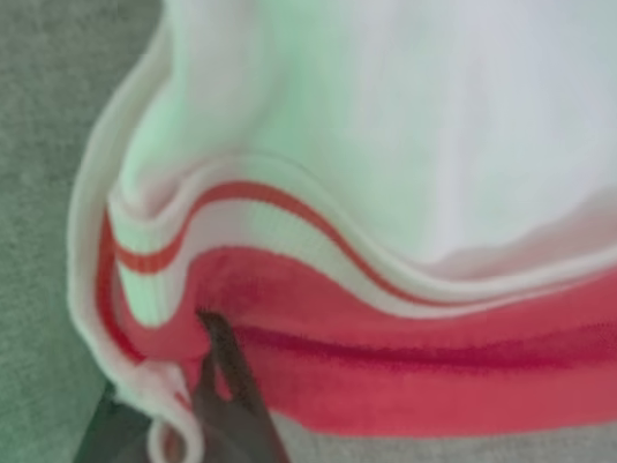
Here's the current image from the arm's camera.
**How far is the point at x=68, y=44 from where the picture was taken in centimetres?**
7.5 cm

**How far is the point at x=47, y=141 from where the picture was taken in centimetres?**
7.7 cm

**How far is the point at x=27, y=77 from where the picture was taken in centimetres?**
7.4 cm

